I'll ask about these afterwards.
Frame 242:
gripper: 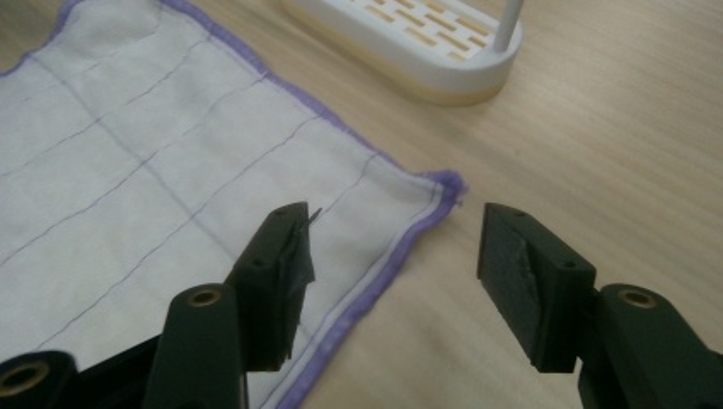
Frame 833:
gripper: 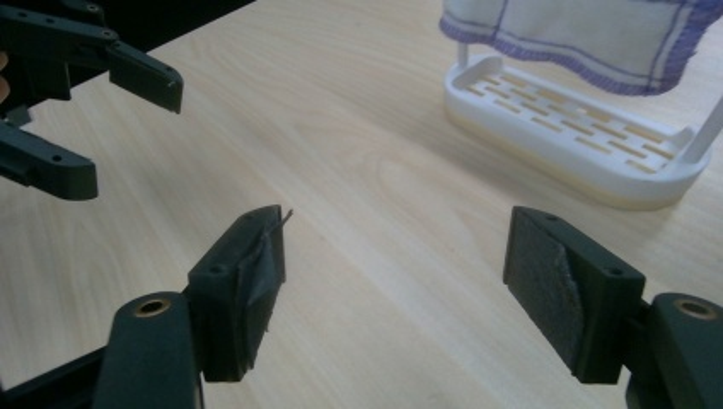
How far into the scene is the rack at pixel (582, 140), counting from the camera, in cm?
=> 23.2 centimetres
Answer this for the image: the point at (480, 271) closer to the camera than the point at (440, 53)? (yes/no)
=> yes
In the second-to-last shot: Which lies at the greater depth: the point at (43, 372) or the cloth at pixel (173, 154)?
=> the cloth at pixel (173, 154)
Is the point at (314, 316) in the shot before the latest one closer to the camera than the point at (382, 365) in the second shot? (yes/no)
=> yes
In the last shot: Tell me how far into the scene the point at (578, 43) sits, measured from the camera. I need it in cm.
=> 17.2 centimetres
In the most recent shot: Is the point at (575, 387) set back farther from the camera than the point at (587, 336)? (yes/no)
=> yes
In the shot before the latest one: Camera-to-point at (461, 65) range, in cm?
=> 17.8 centimetres
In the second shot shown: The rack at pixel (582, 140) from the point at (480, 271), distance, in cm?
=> 11.2 centimetres
